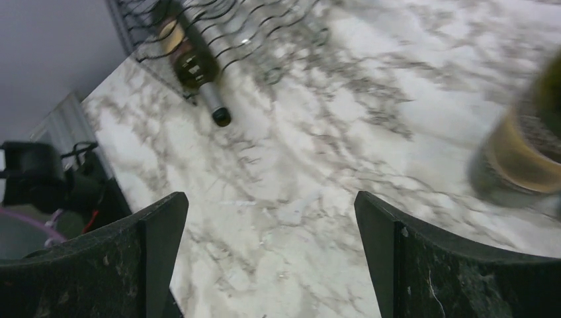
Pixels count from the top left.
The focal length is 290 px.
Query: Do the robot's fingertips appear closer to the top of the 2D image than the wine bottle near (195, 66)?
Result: no
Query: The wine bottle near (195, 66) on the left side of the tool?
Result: yes
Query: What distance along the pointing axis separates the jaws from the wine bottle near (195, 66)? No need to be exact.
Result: 31 centimetres
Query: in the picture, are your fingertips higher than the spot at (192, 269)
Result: yes
